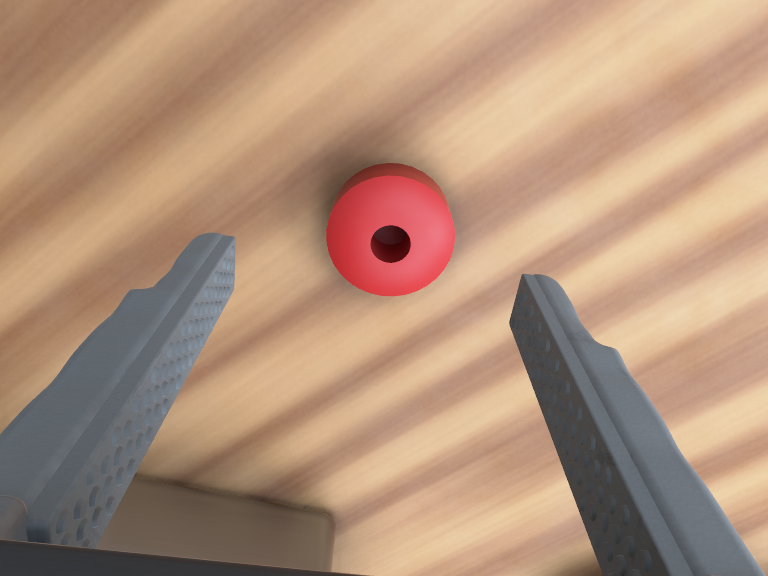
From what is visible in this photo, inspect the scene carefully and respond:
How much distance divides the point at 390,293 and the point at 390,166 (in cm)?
5.2

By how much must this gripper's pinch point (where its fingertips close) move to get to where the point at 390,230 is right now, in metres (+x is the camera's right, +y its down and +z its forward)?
(0.005, -0.022, 0.081)

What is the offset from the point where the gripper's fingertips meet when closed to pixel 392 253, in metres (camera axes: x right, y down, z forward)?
(0.006, -0.012, 0.075)

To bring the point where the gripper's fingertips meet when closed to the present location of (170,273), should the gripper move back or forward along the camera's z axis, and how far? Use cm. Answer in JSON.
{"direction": "back", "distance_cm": 3.1}

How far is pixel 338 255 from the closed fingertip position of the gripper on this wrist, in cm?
7.1

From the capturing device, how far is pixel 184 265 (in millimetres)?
141

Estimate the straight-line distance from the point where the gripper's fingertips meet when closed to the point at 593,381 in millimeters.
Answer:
70

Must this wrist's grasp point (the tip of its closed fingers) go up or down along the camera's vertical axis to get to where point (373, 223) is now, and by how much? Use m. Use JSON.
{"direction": "up", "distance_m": 0.023}

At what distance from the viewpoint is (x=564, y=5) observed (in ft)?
0.711

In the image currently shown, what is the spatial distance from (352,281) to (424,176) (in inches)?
2.05

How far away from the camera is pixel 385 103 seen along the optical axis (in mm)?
232

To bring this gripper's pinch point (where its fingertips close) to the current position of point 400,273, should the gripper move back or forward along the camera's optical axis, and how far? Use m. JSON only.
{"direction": "forward", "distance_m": 0.068}

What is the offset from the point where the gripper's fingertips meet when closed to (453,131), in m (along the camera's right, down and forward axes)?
(0.030, -0.061, 0.069)

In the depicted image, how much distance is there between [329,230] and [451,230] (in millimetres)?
49

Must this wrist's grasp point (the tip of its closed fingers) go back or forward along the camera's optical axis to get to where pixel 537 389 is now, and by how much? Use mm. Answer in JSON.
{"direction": "back", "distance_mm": 29}

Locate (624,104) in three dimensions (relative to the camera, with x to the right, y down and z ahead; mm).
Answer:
(95, -73, 232)

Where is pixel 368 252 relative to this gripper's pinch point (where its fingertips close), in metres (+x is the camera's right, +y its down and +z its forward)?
(-0.004, -0.012, 0.064)

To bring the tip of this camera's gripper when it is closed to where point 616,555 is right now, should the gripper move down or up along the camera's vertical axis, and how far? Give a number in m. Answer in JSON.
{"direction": "down", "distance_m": 0.045}

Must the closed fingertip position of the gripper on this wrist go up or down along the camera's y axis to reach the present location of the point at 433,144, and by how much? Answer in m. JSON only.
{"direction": "up", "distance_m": 0.057}

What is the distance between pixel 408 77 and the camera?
22.8cm
